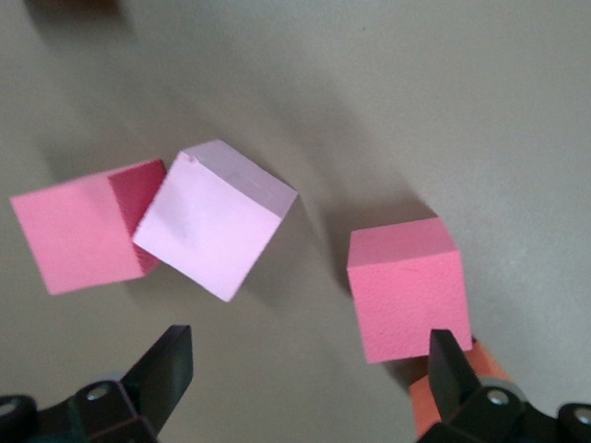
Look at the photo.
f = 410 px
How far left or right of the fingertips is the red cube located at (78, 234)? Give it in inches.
left: 5.2 in
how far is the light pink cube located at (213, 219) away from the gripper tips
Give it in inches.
3.5 in
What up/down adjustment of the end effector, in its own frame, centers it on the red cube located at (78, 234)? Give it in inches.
up: 1.5 in
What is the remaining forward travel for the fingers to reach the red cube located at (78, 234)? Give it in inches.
2.3 in
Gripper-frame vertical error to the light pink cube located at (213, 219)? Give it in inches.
up: 1.8 in
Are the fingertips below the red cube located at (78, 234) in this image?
yes
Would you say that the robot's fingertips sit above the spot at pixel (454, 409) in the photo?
yes
